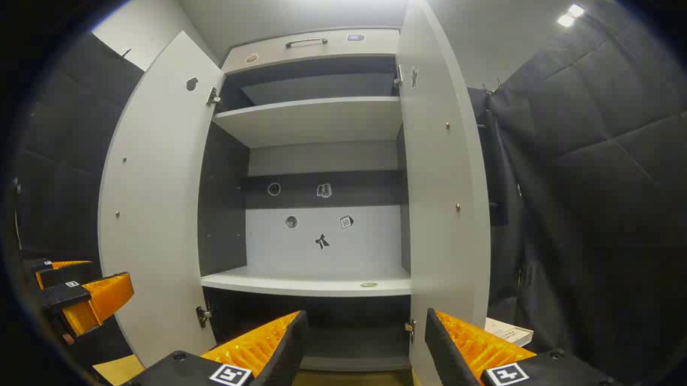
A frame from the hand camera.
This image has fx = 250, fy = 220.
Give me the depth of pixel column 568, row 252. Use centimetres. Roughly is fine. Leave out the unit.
60

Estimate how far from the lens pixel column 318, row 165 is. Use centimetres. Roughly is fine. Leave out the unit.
76

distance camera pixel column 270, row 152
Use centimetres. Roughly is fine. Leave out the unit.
78

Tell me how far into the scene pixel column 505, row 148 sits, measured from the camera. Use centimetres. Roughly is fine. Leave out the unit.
102

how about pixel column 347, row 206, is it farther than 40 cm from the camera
yes

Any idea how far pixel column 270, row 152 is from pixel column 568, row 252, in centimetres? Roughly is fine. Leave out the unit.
120

